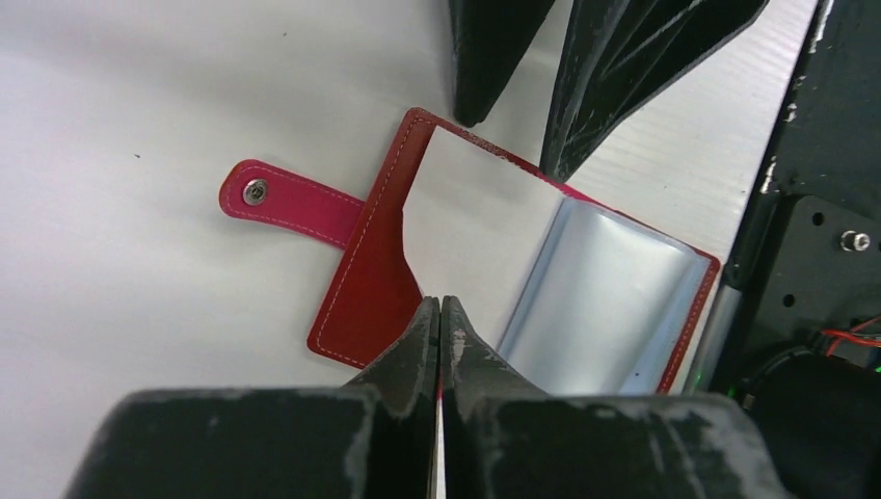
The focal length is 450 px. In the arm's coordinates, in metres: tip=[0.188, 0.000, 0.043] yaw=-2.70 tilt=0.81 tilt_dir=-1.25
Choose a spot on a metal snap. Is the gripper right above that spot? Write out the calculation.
Metal snap: at (255, 192)
Going straight down, the gripper lands at: (431, 289)
Offset right in the picture ≈ -0.068 m
Offset up in the picture ≈ 0.040 m
Picture right, in the arm's axes = (cos(yaw), sin(yaw)) = (cos(-2.70), sin(-2.70)) = (-0.904, -0.427)
Picture up, in the arm's axes = (-sin(yaw), cos(yaw)) = (0.427, -0.904)
Move = offset right × picture right + offset up × picture up = -0.068 × (-0.904, -0.427) + 0.040 × (0.427, -0.904) = (0.079, -0.007) m
Target = tip + move = (0.188, 0.000) + (0.079, -0.007) = (0.267, -0.007) m
Distance to move = √(0.079² + (-0.007)²) = 0.079 m
Lined up (within 0.02 m)? 0.079 ≥ 0.02, so no
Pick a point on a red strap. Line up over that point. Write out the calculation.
Red strap: at (298, 205)
Going straight down, the gripper lands at: (431, 289)
Offset right in the picture ≈ -0.052 m
Offset up in the picture ≈ 0.035 m
Picture right, in the arm's axes = (cos(yaw), sin(yaw)) = (cos(-2.70), sin(-2.70)) = (-0.904, -0.427)
Picture up, in the arm's axes = (-sin(yaw), cos(yaw)) = (0.427, -0.904)
Move = offset right × picture right + offset up × picture up = -0.052 × (-0.904, -0.427) + 0.035 × (0.427, -0.904) = (0.062, -0.009) m
Target = tip + move = (0.188, 0.000) + (0.062, -0.009) = (0.250, -0.009) m
Distance to move = √(0.062² + (-0.009)²) = 0.063 m
Lined up before the move (within 0.02 m)? 0.063 ≥ 0.02, so no
